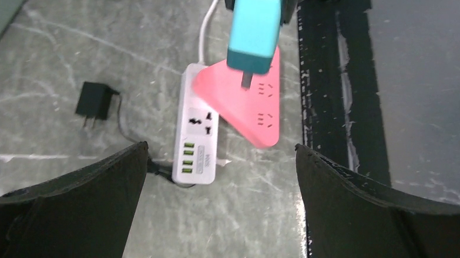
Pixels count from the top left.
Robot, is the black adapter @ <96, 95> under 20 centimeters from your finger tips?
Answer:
No
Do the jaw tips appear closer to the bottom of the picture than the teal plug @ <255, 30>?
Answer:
Yes
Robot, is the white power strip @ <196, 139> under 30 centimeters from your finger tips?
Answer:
Yes
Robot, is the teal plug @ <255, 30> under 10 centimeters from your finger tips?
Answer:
Yes
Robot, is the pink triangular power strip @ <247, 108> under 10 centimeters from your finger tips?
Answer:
No
